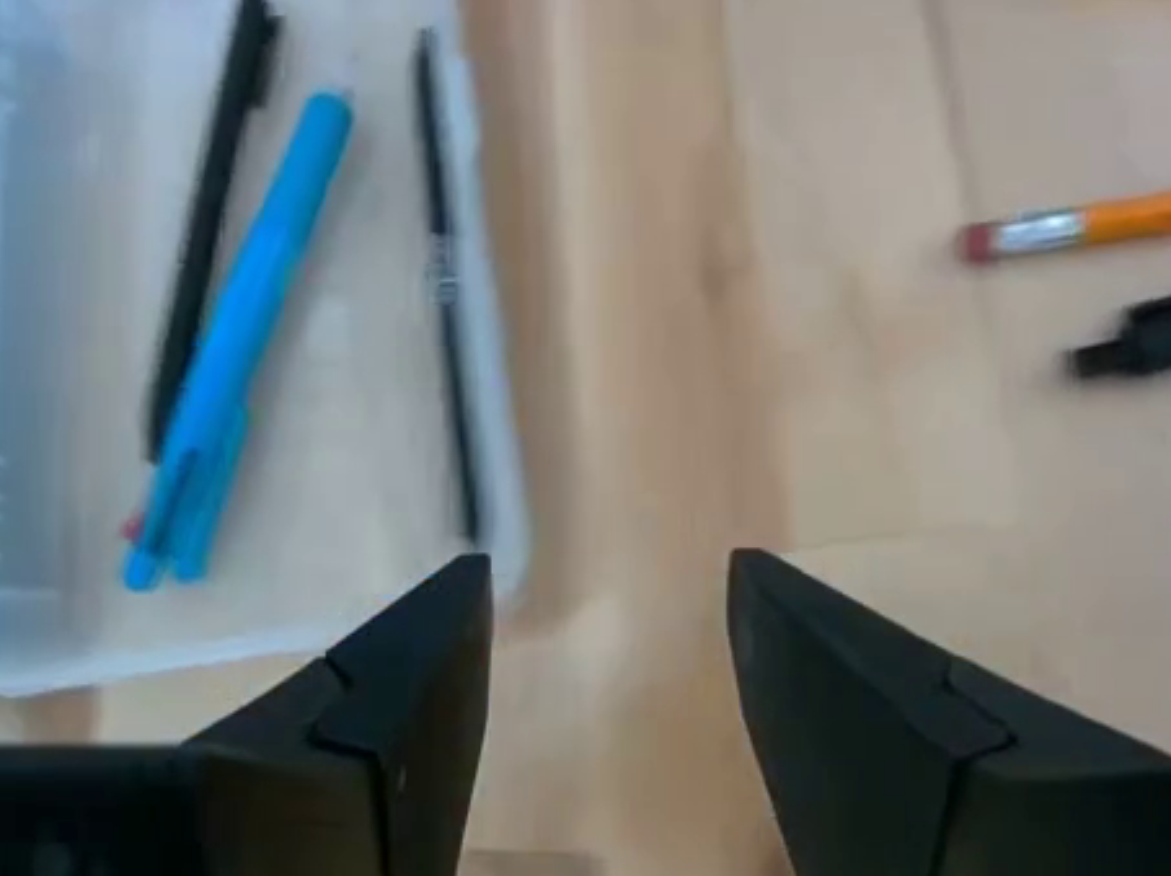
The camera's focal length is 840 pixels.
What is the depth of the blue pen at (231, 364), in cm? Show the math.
Actual span ≈ 12.8 cm
Endpoints: (162, 574), (321, 93)
Span in pixels = sqrt((321 - 162)^2 + (574 - 93)^2) = 507 px
Depth = focal length * actual span / span in pixels = 840 * 12.8 / 507 = 21.2 cm
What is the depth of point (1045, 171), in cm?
17.2
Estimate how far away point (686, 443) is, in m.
0.182
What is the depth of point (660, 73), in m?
0.205
